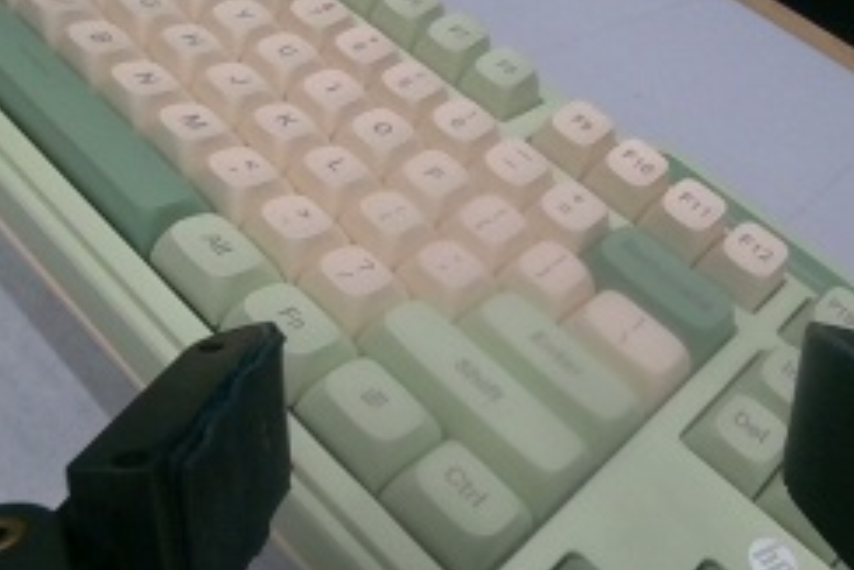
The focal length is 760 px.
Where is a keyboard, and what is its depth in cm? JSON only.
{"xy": [260, 145], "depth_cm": 18.0}
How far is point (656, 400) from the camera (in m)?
0.161
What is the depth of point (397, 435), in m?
0.136
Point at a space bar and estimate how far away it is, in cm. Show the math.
Pixel: (106, 159)
Edges: (12, 114), (62, 65)
Span in the image = √((62 − 12)² + (114 − 65)²) = 70 px
Physical span ≈ 1.6 cm
Depth = focal length × physical span ÷ span in the image = 760 × 1.6 ÷ 70 = 17.4 cm
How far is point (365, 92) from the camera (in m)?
0.196
